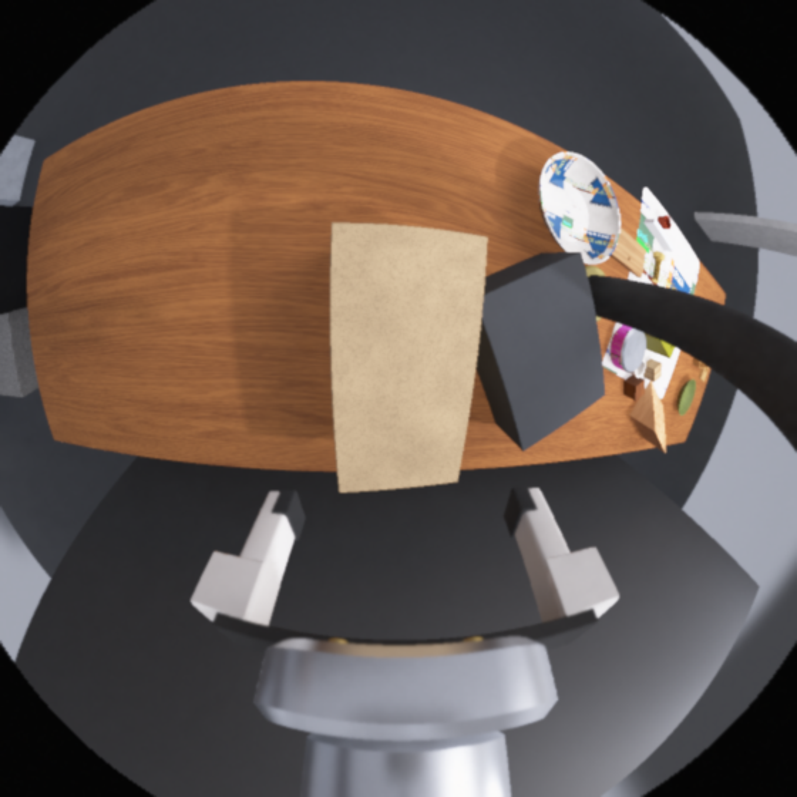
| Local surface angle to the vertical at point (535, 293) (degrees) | 90 |
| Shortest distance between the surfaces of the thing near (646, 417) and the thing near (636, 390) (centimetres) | 5 |
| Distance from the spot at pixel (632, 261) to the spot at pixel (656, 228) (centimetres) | 11 |
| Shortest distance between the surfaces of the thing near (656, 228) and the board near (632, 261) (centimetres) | 6 |
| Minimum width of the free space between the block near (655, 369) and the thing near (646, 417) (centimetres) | 2 |
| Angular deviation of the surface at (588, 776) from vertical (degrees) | 0 |
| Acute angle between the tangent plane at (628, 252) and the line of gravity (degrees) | 89 |
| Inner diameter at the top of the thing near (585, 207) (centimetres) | 16 |
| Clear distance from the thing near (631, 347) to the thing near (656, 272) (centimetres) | 11 |
